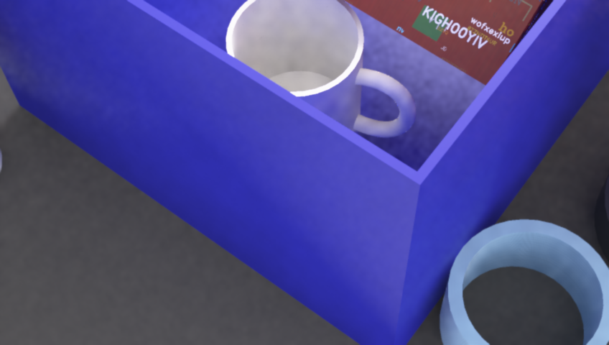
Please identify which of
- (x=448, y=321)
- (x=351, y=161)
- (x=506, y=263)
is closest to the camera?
(x=351, y=161)

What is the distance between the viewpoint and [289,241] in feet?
1.76

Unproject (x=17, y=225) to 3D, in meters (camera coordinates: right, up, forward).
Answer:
(-0.179, -0.033, 0.633)

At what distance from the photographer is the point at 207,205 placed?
0.58 m

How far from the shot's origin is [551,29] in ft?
1.45

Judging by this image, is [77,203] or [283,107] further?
[77,203]

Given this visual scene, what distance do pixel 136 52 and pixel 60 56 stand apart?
0.09 metres

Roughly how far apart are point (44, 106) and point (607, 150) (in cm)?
35.9

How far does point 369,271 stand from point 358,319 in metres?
0.07

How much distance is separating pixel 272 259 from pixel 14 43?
0.635 ft

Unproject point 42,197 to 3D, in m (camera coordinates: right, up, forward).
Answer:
(-0.165, -0.016, 0.643)

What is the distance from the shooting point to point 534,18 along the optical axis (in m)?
0.56

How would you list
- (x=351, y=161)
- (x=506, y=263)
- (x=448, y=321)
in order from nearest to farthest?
(x=351, y=161) → (x=448, y=321) → (x=506, y=263)

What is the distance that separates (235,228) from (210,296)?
5.4cm

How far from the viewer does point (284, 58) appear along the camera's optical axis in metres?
0.66

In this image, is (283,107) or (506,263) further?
(506,263)

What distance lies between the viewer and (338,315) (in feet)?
1.89

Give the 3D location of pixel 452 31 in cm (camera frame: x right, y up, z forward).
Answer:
(8.2, 7.8, 56.3)

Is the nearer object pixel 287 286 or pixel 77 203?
pixel 287 286

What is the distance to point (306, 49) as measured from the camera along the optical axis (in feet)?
2.15

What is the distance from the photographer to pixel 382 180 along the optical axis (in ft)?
1.35

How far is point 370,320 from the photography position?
548mm

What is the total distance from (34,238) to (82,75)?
132mm
